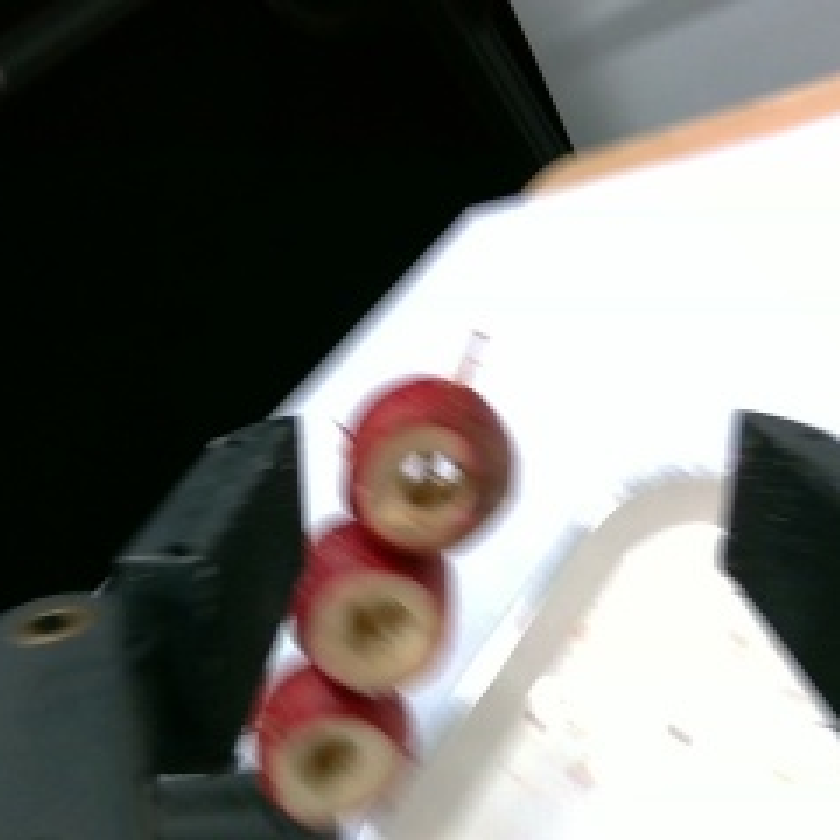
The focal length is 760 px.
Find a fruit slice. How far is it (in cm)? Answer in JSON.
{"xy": [372, 589], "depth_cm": 13.3}
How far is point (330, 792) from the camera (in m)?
0.141
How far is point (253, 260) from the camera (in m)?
1.377
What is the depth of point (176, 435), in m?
1.315
